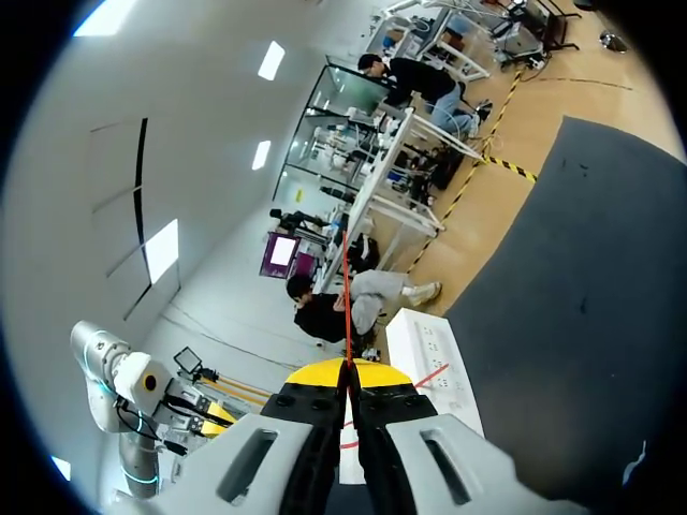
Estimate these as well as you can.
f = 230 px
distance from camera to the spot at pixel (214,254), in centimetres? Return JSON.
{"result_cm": 353.1}

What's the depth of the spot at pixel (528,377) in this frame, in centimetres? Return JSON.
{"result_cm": 19.4}

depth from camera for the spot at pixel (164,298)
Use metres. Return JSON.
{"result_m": 2.288}

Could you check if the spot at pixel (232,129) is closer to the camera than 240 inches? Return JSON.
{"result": true}

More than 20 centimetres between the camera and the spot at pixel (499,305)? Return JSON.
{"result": true}

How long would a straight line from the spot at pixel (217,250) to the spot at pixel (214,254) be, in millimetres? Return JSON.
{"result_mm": 147}

